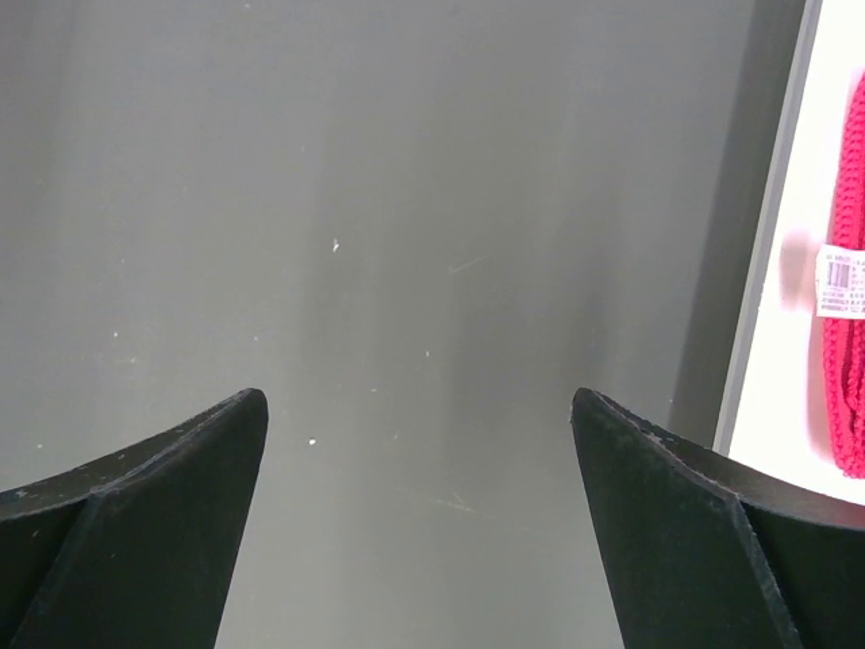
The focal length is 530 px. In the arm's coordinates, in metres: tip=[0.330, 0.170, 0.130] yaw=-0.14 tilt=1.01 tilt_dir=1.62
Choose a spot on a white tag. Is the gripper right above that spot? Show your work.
White tag: at (839, 264)
Where the gripper would land: (488, 395)
Error right in the picture ≈ 0.133 m
Error up in the picture ≈ 0.047 m
Picture right, in the arm's axes = (cos(yaw), sin(yaw)) = (cos(-0.14), sin(-0.14)) = (0.990, -0.140)
Picture up, in the arm's axes = (-sin(yaw), cos(yaw)) = (0.140, 0.990)
Move = error right × picture right + error up × picture up = 0.133 × (0.990, -0.140) + 0.047 × (0.140, 0.990) = (0.138, 0.028) m
New position = tip + move = (0.330, 0.170) + (0.138, 0.028) = (0.468, 0.198) m
Length of the move = √(0.138² + 0.028²) = 0.141 m
Lined up (within 0.02 m)? 0.141 ≥ 0.02, so no
